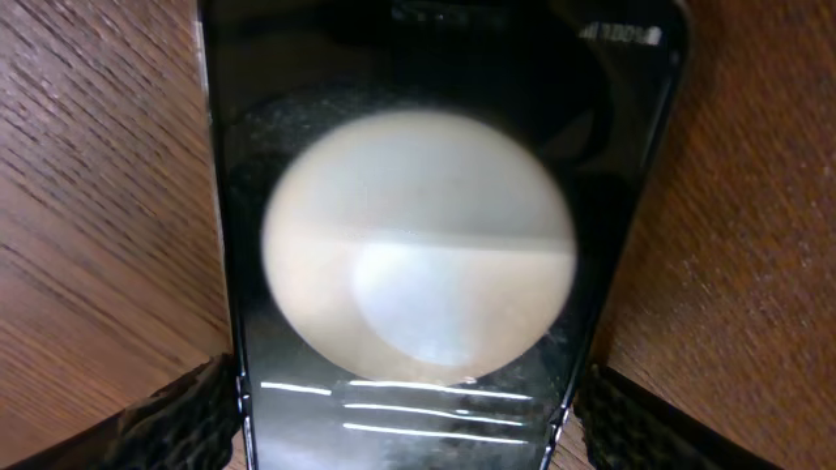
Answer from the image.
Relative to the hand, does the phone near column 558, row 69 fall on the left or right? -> Right
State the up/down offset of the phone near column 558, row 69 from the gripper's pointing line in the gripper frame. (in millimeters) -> 66mm up
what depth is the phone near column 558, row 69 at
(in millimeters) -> Around 65mm
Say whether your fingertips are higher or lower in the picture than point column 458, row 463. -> Higher
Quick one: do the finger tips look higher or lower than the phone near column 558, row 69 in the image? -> Lower
